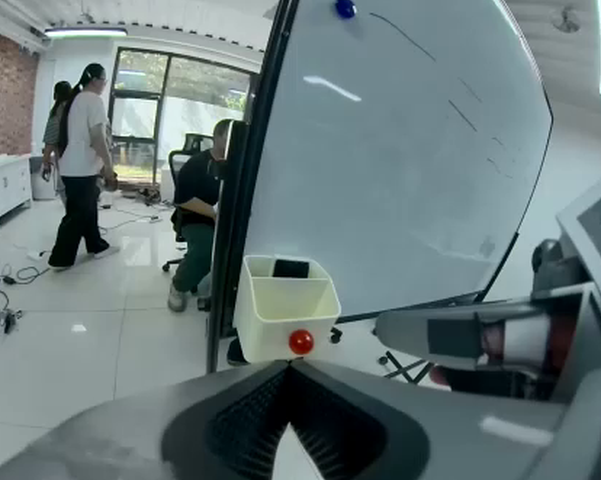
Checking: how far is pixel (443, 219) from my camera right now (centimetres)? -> about 47.6 centimetres
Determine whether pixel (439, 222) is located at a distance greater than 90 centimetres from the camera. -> no
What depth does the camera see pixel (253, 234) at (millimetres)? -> about 276 millimetres
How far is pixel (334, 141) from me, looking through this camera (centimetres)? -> about 27.6 centimetres
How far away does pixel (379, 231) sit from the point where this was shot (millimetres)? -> about 394 millimetres
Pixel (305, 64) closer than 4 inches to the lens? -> no
